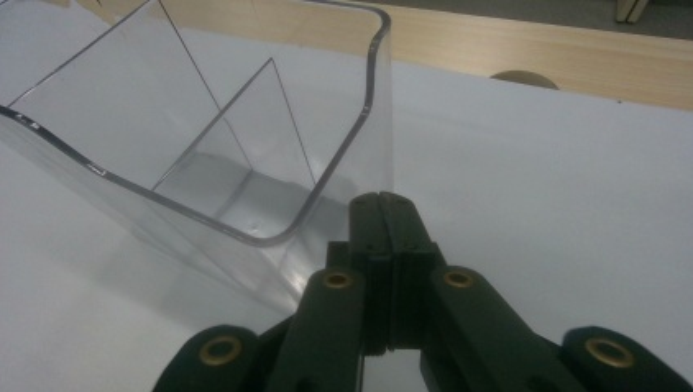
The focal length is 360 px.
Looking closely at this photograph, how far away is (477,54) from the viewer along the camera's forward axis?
266 mm

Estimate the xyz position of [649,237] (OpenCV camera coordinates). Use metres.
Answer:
(0.130, 0.018, 0.152)

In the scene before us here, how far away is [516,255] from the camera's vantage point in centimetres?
15.5

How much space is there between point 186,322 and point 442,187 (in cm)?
13.5

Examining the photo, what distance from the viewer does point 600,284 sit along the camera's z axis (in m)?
0.143

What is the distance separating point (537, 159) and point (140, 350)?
206 mm

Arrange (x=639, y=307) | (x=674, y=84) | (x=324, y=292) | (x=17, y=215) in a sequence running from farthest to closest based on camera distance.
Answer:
(x=674, y=84) > (x=17, y=215) > (x=639, y=307) > (x=324, y=292)

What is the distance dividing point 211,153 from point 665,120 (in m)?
0.245

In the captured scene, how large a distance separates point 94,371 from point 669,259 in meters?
0.243

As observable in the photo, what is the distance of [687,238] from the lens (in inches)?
5.88

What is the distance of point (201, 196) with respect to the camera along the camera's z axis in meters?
0.192

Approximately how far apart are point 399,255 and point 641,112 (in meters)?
0.194

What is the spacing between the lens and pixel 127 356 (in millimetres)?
151

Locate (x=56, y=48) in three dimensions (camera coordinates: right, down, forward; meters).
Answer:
(-0.248, -0.127, 0.303)

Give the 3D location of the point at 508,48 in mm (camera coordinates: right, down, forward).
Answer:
(121, -110, 266)

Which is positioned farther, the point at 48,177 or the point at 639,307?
the point at 48,177

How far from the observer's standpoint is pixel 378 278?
0.077m

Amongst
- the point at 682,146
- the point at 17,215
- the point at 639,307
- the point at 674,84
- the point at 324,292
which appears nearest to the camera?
the point at 324,292

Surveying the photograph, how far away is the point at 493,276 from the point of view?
151mm

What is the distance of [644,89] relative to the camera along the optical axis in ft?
0.743

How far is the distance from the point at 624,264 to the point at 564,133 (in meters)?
0.074

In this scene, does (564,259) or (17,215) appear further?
(17,215)
